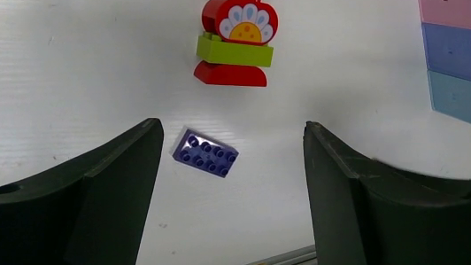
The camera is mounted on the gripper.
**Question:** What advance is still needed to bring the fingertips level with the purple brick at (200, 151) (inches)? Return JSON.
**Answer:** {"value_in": 3.5}

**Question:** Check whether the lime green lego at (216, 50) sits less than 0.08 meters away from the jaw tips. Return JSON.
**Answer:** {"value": false}

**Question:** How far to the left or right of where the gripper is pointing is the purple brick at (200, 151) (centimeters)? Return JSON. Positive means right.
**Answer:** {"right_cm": -3.7}

